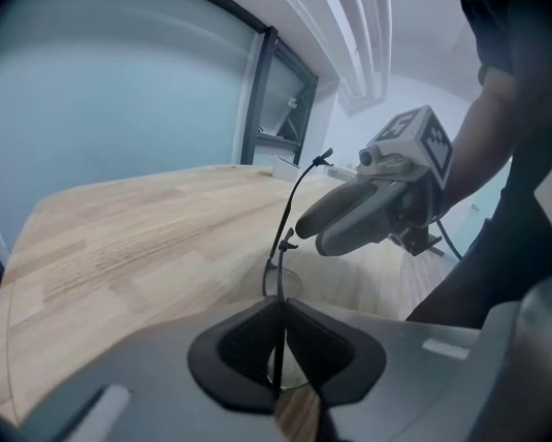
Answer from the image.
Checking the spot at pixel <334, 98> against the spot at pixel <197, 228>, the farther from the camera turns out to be the spot at pixel <334, 98>.
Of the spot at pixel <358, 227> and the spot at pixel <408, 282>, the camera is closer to the spot at pixel <358, 227>.
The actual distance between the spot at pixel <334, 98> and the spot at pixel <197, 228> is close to 2.045 m.
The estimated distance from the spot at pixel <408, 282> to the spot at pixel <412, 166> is 0.211 m.
